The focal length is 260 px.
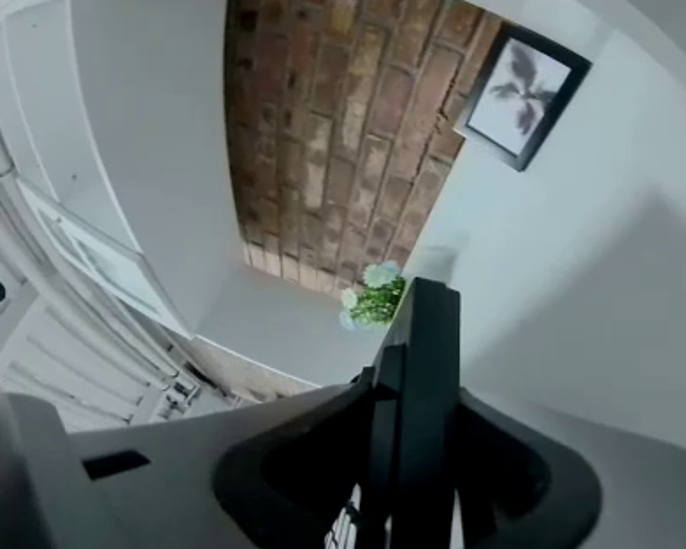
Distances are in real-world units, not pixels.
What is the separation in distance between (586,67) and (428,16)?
231mm

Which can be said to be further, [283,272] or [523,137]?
[283,272]

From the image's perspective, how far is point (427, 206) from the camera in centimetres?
50.1

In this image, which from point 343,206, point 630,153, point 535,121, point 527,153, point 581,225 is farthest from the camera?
point 343,206

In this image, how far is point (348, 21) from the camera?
311 mm

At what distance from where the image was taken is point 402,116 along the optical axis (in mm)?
391

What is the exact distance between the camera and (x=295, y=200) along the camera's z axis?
0.632m

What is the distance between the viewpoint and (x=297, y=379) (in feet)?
2.027

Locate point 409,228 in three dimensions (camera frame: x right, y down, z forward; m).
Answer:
(0.144, -0.101, 0.563)

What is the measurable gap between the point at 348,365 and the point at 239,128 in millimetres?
592

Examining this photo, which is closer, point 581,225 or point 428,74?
point 581,225

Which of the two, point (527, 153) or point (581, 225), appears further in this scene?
point (527, 153)

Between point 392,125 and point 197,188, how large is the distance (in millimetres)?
379

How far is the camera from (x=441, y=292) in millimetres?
105

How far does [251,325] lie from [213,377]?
11.590 feet

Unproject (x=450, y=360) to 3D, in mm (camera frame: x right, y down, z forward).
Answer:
(39, 34, 93)

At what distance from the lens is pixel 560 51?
0.157 m

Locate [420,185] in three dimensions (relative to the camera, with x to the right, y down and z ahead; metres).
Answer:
(0.142, -0.173, 0.474)

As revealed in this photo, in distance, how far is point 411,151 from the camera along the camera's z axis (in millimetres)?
431

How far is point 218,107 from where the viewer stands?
430mm

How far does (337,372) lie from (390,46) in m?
0.661

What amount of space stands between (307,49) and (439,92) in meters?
0.230

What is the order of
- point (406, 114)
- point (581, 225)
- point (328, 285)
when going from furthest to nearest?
point (328, 285)
point (406, 114)
point (581, 225)
